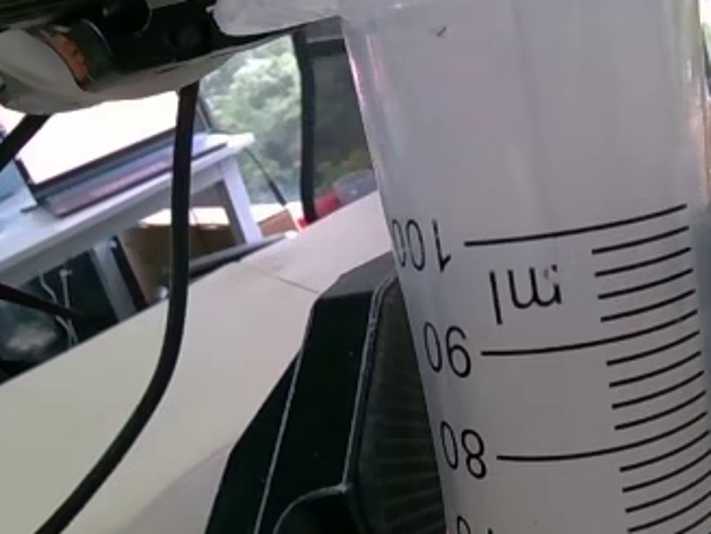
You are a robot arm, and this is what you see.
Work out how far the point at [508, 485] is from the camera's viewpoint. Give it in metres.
0.080
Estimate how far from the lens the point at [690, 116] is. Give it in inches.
2.9
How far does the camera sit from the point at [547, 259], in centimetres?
7.3
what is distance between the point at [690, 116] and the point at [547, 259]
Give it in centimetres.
1.9
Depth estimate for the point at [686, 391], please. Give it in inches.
3.0
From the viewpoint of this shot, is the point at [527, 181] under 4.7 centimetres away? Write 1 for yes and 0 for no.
0
